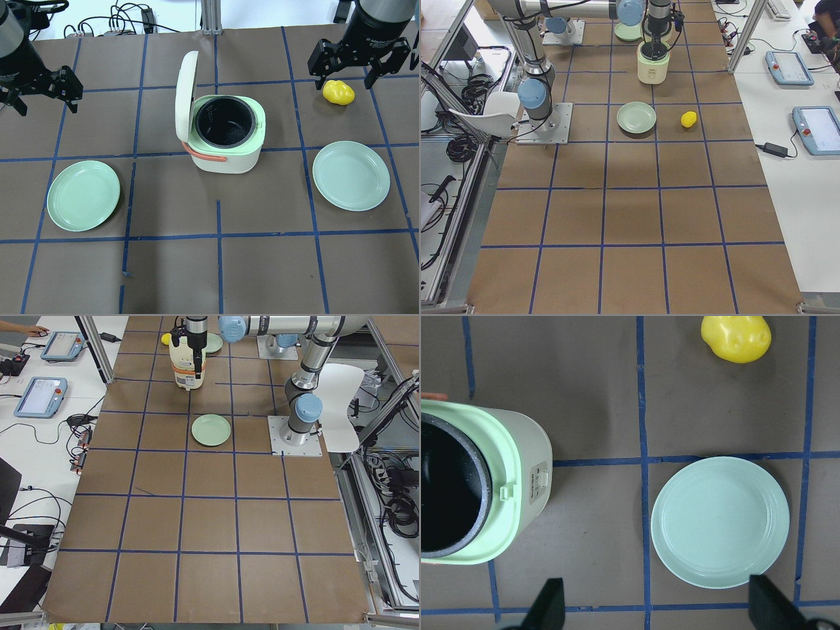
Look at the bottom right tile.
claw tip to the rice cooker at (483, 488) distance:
189 mm
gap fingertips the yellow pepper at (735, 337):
333 mm
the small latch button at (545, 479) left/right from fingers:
123 mm left
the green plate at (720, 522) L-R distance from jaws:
120 mm right
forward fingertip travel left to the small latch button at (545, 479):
229 mm
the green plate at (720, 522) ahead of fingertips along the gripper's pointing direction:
294 mm
